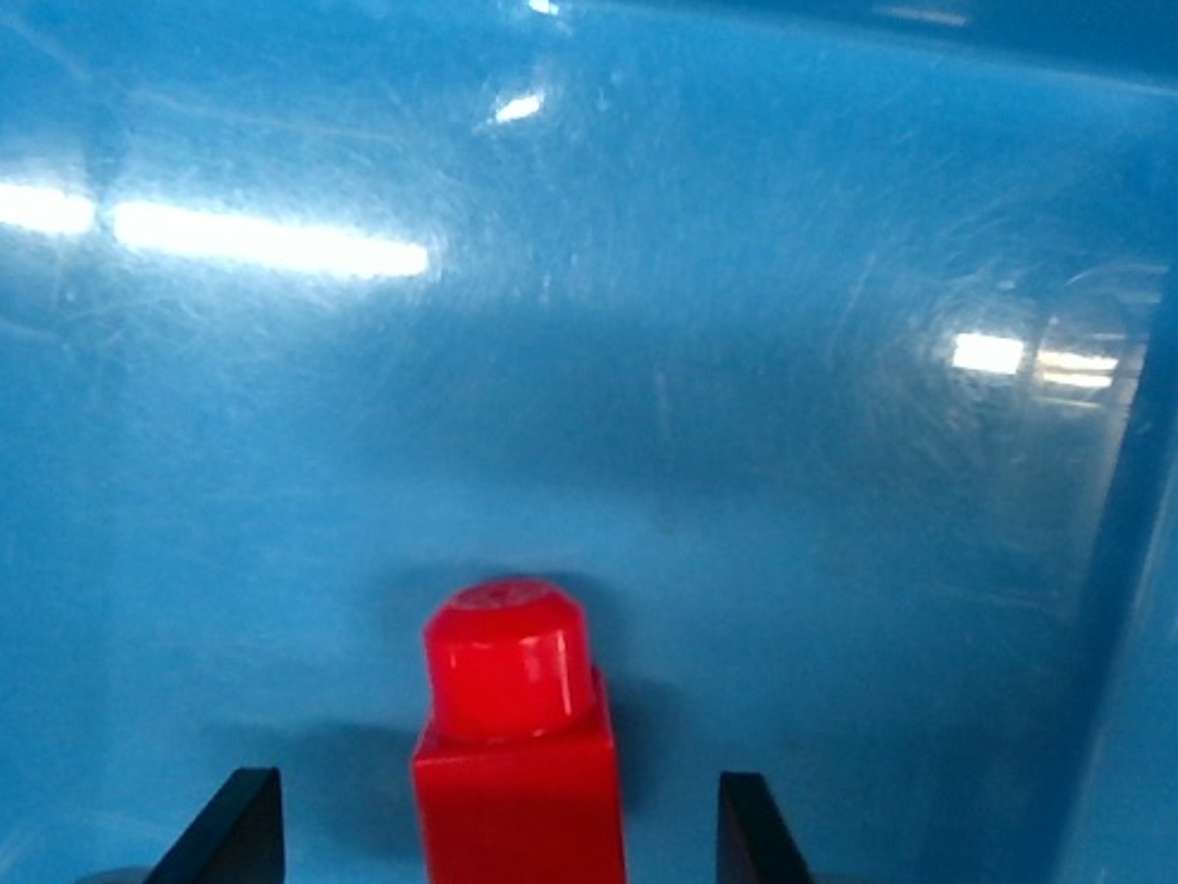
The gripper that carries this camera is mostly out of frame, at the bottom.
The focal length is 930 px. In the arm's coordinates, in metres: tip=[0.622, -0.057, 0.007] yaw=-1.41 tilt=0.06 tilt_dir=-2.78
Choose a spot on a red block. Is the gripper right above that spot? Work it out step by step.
Red block: at (518, 818)
Where the gripper would land: (498, 843)
Gap right in the picture ≈ 0.005 m
Gap up in the picture ≈ 0.015 m
Picture right, in the arm's axes = (cos(yaw), sin(yaw)) = (cos(-1.41), sin(-1.41)) = (0.160, -0.987)
Picture up, in the arm's axes = (-sin(yaw), cos(yaw)) = (0.987, 0.160)
Move = gap right · picture right + gap up · picture up = 0.005 · (0.160, -0.987) + 0.015 · (0.987, 0.160) = (0.016, -0.003) m
New position = tip + move = (0.622, -0.057) + (0.016, -0.003) = (0.638, -0.060) m
Length of the move = √(0.016² + (-0.003)²) = 0.016 m
Lined up (within 0.02 m)? 0.016 < 0.02, so yes
